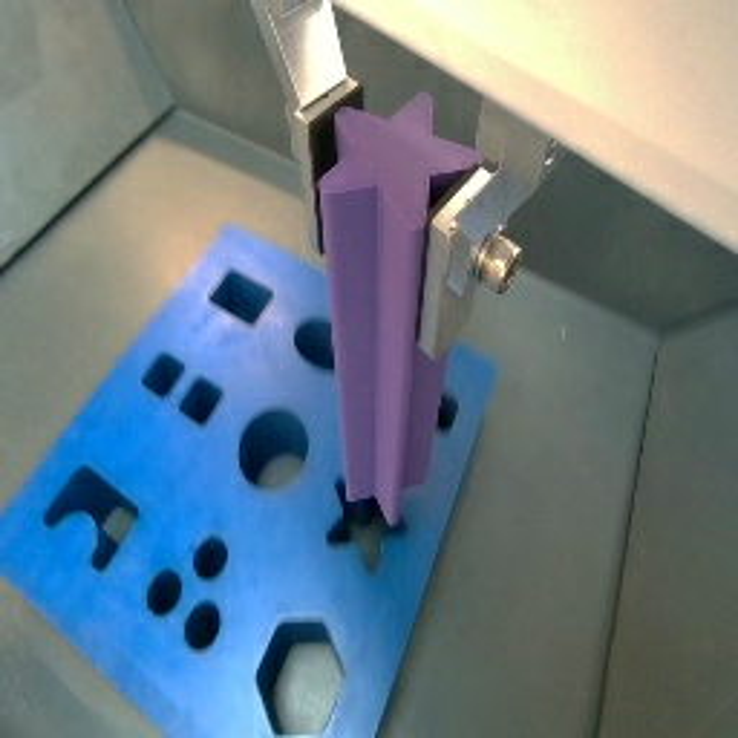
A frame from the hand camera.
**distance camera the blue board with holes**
Somewhere near 0.255m.

